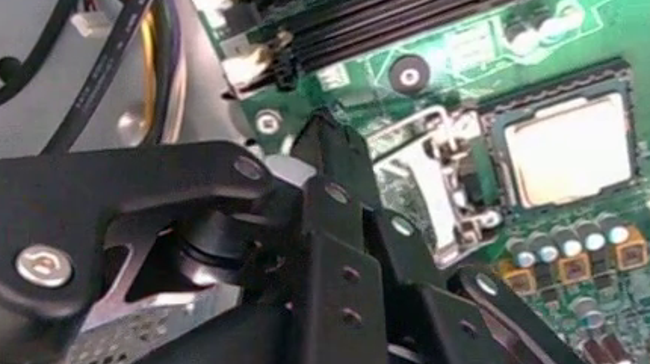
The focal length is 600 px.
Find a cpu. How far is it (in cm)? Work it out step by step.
Pixel: (570, 153)
Endpoints: (511, 167), (627, 135)
Apparent span = √((627 - 511)² + (167 - 135)²) = 120 px
True span ≈ 3.5 cm
Depth = focal length · true span / apparent span = 600 · 3.5 / 120 = 17.5 cm
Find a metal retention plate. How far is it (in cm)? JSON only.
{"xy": [432, 192], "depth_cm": 19.1}
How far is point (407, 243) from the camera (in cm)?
12.1
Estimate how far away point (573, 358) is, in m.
0.11
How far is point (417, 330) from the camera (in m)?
0.10
